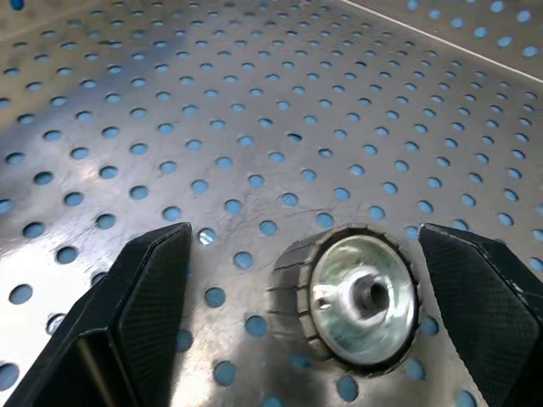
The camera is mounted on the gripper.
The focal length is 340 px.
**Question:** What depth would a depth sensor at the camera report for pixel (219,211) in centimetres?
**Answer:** 11.5

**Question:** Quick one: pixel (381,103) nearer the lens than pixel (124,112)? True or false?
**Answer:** False.

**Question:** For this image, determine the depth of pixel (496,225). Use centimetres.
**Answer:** 13.0

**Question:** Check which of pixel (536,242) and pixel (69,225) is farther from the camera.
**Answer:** pixel (536,242)

